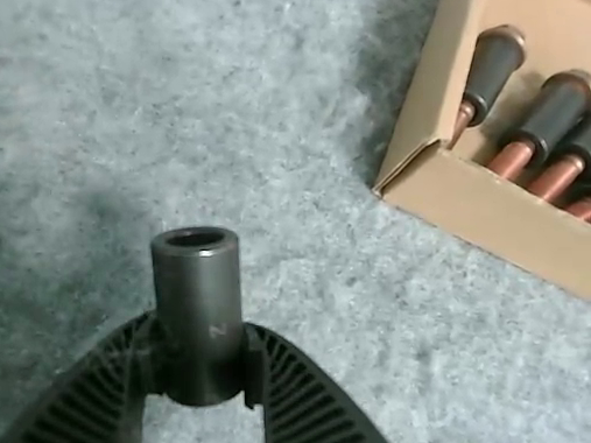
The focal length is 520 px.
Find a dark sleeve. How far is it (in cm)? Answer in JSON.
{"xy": [196, 308], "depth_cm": 10.1}
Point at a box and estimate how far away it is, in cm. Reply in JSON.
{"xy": [498, 202], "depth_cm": 16.4}
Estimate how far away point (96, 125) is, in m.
0.17
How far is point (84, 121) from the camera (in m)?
0.17
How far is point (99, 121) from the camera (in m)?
0.17
